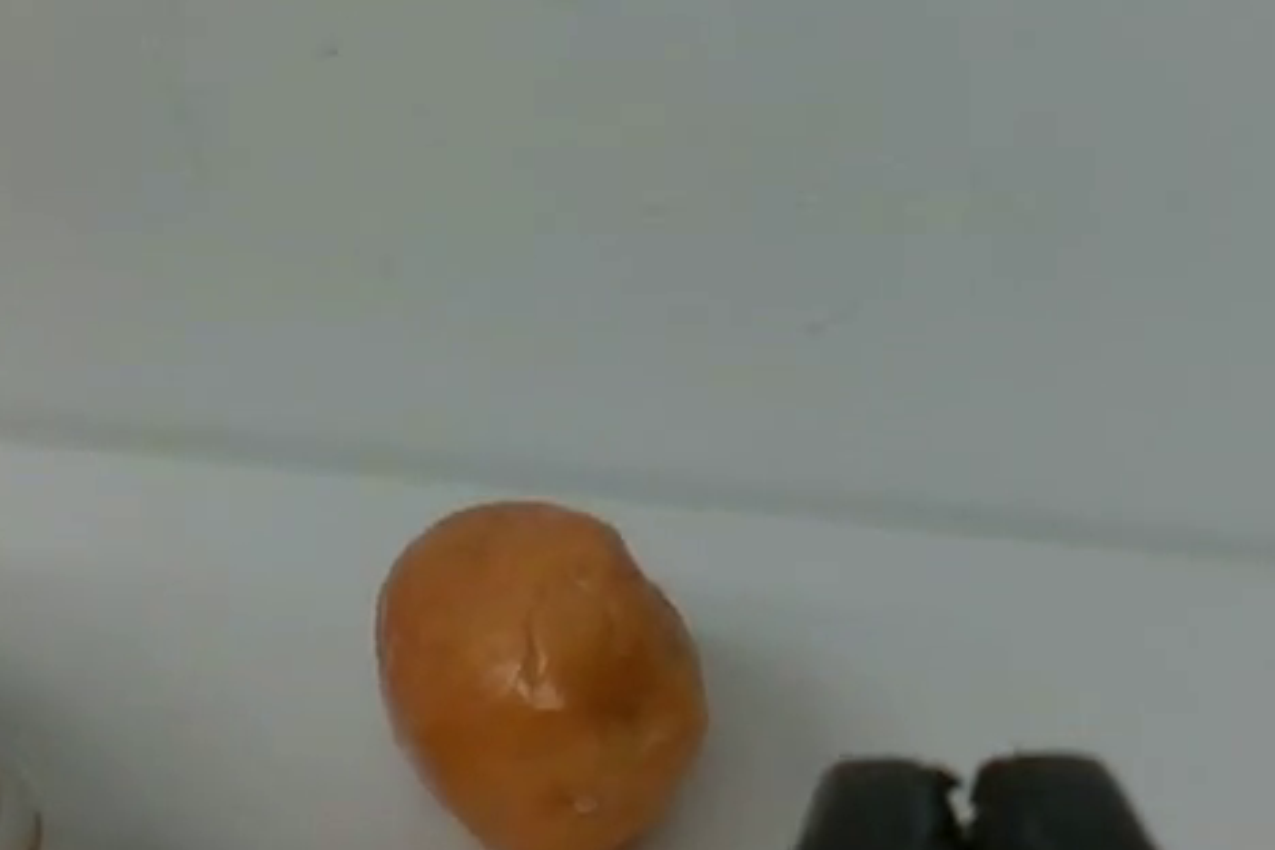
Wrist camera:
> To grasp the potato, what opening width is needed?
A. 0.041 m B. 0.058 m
B.
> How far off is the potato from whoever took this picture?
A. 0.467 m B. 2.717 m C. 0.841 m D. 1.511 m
A.
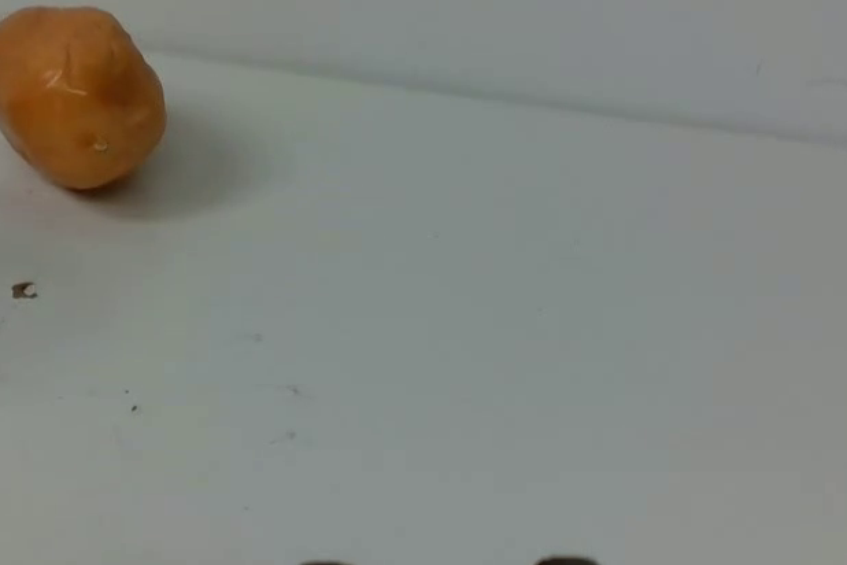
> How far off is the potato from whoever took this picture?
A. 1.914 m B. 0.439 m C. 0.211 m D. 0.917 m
B.
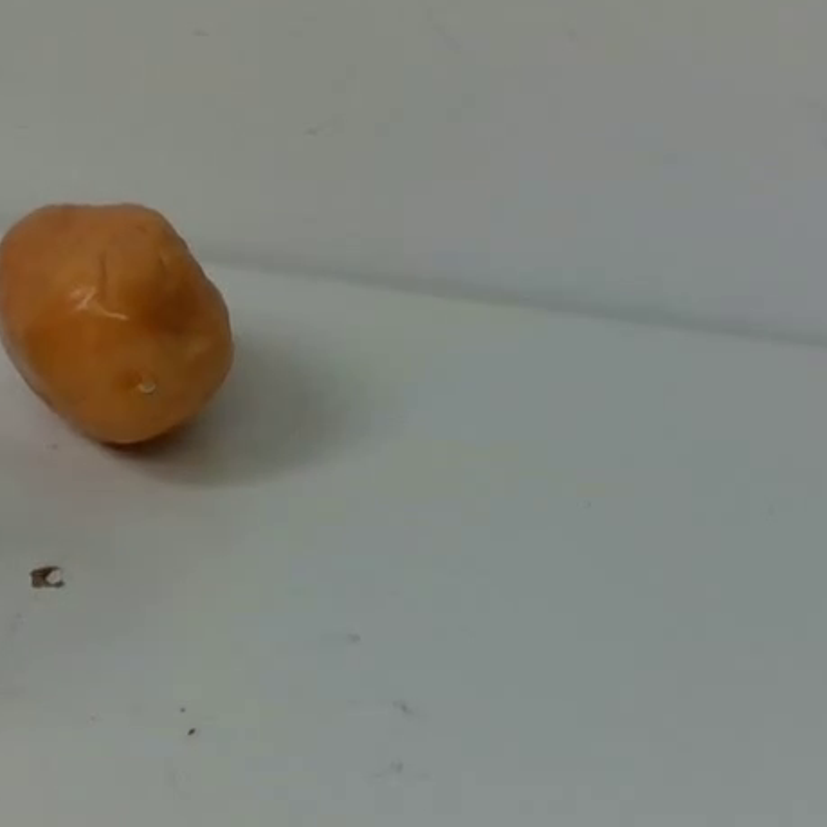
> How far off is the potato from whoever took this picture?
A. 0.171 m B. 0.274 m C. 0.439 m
C.
